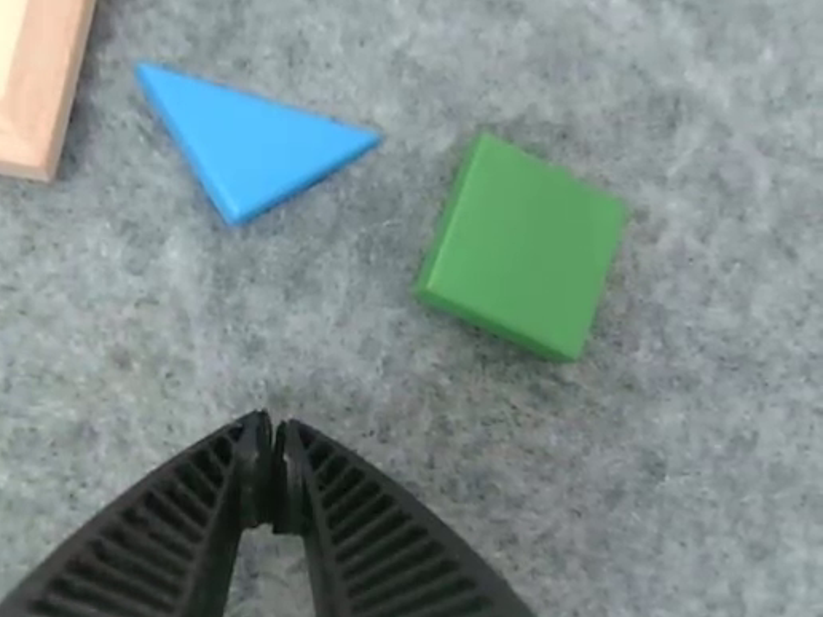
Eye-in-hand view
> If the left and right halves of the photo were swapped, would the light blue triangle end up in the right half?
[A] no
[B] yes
[B] yes
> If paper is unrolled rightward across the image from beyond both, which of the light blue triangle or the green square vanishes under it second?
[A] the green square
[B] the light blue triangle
[A] the green square
